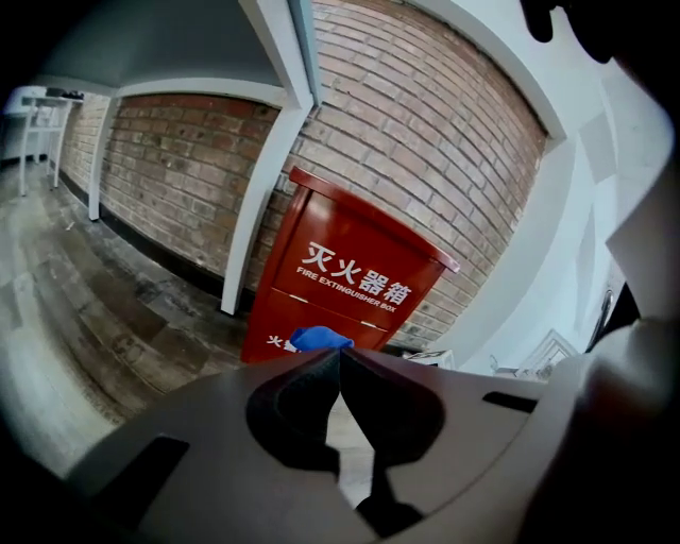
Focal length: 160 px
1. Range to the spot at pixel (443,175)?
427mm.
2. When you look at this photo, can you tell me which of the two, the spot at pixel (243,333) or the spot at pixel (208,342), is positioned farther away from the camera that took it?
The spot at pixel (243,333).
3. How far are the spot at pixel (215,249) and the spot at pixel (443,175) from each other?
822mm.
